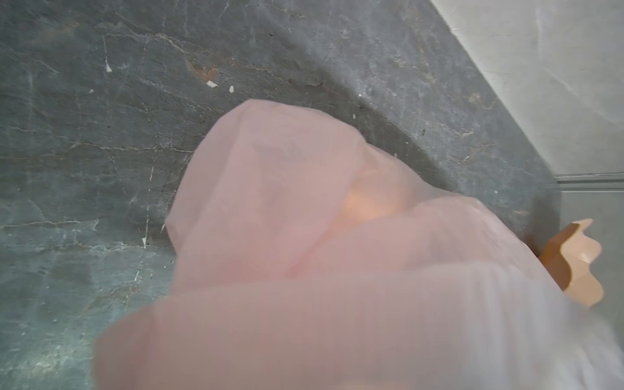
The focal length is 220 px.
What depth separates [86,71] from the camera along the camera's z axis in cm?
13.1

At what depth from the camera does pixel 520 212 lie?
0.445 m

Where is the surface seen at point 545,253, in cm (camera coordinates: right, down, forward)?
(46.7, 12.9, 43.6)

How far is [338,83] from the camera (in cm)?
22.3

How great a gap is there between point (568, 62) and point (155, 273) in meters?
0.605

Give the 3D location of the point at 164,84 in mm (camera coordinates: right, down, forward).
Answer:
(-101, -64, 150)

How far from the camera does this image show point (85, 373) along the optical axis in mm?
127

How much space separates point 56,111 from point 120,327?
12.4cm

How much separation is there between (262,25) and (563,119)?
2.020 ft

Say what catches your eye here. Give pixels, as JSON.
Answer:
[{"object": "orange glow", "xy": [368, 202]}]

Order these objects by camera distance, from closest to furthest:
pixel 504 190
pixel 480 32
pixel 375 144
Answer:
pixel 375 144
pixel 480 32
pixel 504 190

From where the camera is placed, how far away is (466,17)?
1.101 ft

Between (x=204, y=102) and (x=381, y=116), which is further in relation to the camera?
(x=381, y=116)

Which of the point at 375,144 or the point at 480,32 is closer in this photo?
the point at 375,144

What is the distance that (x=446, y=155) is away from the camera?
1.037 ft

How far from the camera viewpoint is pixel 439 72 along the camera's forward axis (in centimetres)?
31.4

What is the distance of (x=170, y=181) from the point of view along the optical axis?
0.493ft

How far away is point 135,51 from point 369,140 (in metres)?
0.208
